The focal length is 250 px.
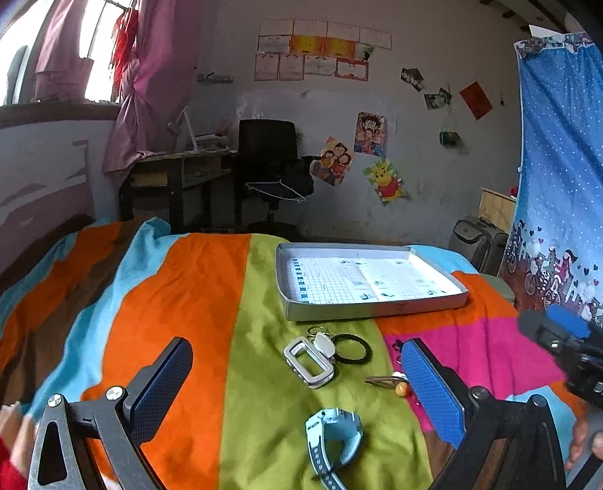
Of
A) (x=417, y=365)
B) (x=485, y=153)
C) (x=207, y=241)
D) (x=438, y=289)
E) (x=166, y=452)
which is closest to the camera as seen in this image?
(x=417, y=365)

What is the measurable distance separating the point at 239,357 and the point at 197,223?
1.939 metres

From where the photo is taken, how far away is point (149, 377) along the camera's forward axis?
2.66 inches

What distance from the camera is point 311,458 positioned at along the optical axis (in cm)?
15.9

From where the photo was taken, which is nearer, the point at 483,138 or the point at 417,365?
the point at 417,365

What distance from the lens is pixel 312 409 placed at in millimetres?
224

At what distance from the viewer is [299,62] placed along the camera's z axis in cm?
172.6

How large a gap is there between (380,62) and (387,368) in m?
2.353

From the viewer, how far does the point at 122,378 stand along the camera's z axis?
0.213m

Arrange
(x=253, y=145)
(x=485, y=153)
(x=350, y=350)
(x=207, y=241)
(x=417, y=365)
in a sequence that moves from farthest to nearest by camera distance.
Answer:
(x=485, y=153)
(x=253, y=145)
(x=207, y=241)
(x=350, y=350)
(x=417, y=365)

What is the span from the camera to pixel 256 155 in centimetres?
174.9

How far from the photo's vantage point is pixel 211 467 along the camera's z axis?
0.453 ft

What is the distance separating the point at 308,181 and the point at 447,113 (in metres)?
1.564

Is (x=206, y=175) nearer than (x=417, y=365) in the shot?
No

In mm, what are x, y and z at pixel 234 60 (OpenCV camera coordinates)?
(-565, -1641, 1701)

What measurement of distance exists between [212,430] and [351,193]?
2113 millimetres

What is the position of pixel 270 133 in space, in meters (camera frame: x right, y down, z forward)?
(-0.233, -0.869, 1.791)

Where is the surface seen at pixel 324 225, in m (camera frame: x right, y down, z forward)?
(0.202, -0.176, 2.229)

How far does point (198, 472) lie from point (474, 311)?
1.649ft

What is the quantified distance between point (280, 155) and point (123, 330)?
68.76 inches

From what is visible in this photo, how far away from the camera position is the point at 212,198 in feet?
6.891

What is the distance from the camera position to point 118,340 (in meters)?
0.257

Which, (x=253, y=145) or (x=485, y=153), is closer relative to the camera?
(x=253, y=145)
